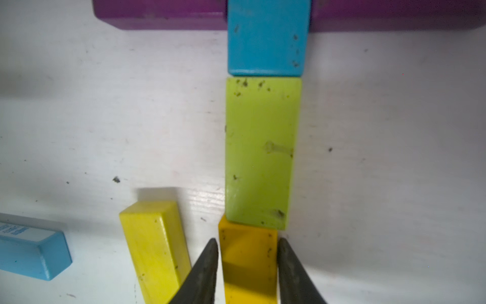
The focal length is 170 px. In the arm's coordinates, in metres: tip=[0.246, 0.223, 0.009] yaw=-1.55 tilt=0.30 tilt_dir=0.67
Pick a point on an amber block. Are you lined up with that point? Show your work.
Amber block: at (248, 268)
Spot straight below the gripper: (244, 248)
Offset right in the image ≈ 0.004 m
Offset up in the image ≈ -0.003 m
Image right, in the arm's axes = (cos(yaw), sin(yaw)) = (cos(-1.55), sin(-1.55)) = (0.021, -1.000)
Image up, in the arm's axes = (-sin(yaw), cos(yaw)) = (1.000, 0.021)
Move = offset right * image right + offset up * image up = 0.004 * (0.021, -1.000) + (-0.003) * (1.000, 0.021) = (-0.003, -0.004) m
Goal = tip + move = (0.246, 0.223) + (-0.003, -0.004) = (0.243, 0.219) m
Distance to move = sqrt((-0.003)^2 + (-0.004)^2) = 0.005 m
Lined up (within 0.02 m)? 0.005 < 0.02, so yes
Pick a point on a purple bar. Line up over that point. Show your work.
Purple bar: at (158, 13)
Spot straight below the gripper: (244, 248)
Offset right in the image ≈ -0.035 m
Offset up in the image ≈ 0.105 m
Image right, in the arm's axes = (cos(yaw), sin(yaw)) = (cos(-1.55), sin(-1.55)) = (0.021, -1.000)
Image up, in the arm's axes = (-sin(yaw), cos(yaw)) = (1.000, 0.021)
Move = offset right * image right + offset up * image up = -0.035 * (0.021, -1.000) + 0.105 * (1.000, 0.021) = (0.104, 0.037) m
Goal = tip + move = (0.246, 0.223) + (0.104, 0.037) = (0.350, 0.260) m
Distance to move = sqrt(0.104^2 + 0.037^2) = 0.110 m
Already lined up (within 0.02 m)? 0.110 >= 0.02, so no
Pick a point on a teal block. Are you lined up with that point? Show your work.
Teal block: at (265, 39)
Spot straight below the gripper: (244, 248)
Offset right in the image ≈ 0.009 m
Offset up in the image ≈ 0.093 m
Image right, in the arm's axes = (cos(yaw), sin(yaw)) = (cos(-1.55), sin(-1.55)) = (0.021, -1.000)
Image up, in the arm's axes = (-sin(yaw), cos(yaw)) = (1.000, 0.021)
Move = offset right * image right + offset up * image up = 0.009 * (0.021, -1.000) + 0.093 * (1.000, 0.021) = (0.093, -0.007) m
Goal = tip + move = (0.246, 0.223) + (0.093, -0.007) = (0.339, 0.216) m
Distance to move = sqrt(0.093^2 + (-0.007)^2) = 0.093 m
Lined up (within 0.02 m)? 0.093 >= 0.02, so no
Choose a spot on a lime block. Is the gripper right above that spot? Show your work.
Lime block: at (260, 152)
Spot straight below the gripper: (244, 248)
Offset right in the image ≈ 0.008 m
Offset up in the image ≈ 0.054 m
Image right, in the arm's axes = (cos(yaw), sin(yaw)) = (cos(-1.55), sin(-1.55)) = (0.021, -1.000)
Image up, in the arm's axes = (-sin(yaw), cos(yaw)) = (1.000, 0.021)
Move = offset right * image right + offset up * image up = 0.008 * (0.021, -1.000) + 0.054 * (1.000, 0.021) = (0.054, -0.007) m
Goal = tip + move = (0.246, 0.223) + (0.054, -0.007) = (0.300, 0.216) m
Distance to move = sqrt(0.054^2 + (-0.007)^2) = 0.054 m
Lined up (within 0.02 m)? 0.054 >= 0.02, so no
